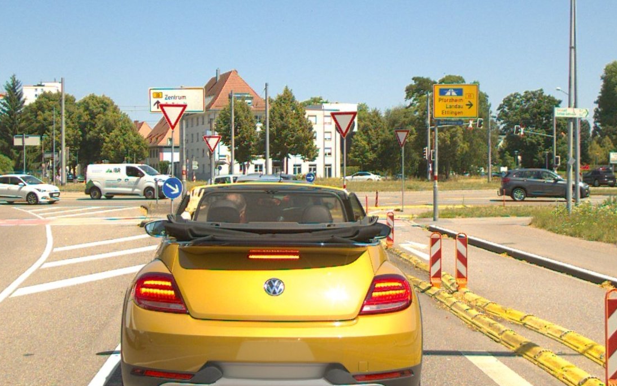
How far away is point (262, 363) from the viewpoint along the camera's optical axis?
4701 millimetres

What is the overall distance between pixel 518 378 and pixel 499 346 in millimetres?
1219

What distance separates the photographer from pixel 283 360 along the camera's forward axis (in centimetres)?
471

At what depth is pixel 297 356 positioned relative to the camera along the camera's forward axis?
4.87 m

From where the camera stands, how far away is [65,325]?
929 cm

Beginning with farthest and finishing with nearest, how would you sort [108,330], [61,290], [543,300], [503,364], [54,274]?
[54,274] → [61,290] → [543,300] → [108,330] → [503,364]

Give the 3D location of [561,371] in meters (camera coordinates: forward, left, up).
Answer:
(6.97, -1.91, -1.28)

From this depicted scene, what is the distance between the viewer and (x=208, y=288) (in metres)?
4.97

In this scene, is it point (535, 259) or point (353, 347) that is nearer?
point (353, 347)

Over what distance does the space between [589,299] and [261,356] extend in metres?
7.99

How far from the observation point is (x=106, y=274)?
45.5ft

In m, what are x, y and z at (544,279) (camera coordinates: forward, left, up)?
(13.93, -3.57, -1.24)

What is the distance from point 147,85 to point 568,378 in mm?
24381

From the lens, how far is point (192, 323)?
4917 millimetres

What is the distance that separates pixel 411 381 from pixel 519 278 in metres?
9.36

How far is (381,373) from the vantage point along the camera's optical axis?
493 cm

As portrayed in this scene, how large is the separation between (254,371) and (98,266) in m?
11.0

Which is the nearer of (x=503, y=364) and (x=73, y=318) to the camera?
(x=503, y=364)

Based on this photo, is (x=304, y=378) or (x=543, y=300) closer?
(x=304, y=378)

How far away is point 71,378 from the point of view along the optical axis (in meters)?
6.77

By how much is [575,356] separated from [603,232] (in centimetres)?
1256

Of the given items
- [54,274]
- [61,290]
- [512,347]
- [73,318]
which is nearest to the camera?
[512,347]

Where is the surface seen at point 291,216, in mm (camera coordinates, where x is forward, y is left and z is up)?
(6325, 115, -155)
